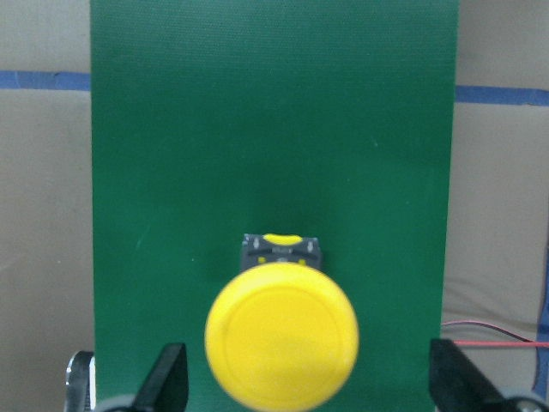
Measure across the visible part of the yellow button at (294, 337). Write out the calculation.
True size ≈ 5.1 cm
Endpoints: (205, 337), (358, 337)
Apparent size = 358 - 205 = 153 px
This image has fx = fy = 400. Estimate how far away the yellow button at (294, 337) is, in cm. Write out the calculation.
Distance from the camera = focal length × true size / apparent size = 400 × 5.1 / 153 = 13.3 cm
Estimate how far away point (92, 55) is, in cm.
15.9
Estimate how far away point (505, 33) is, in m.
0.233
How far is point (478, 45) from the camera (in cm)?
23.3
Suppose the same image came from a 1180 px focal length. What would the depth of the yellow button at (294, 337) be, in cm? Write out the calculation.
Distance from the camera = focal length × true size / apparent size = 1180 × 5.1 / 153 = 39.3 cm
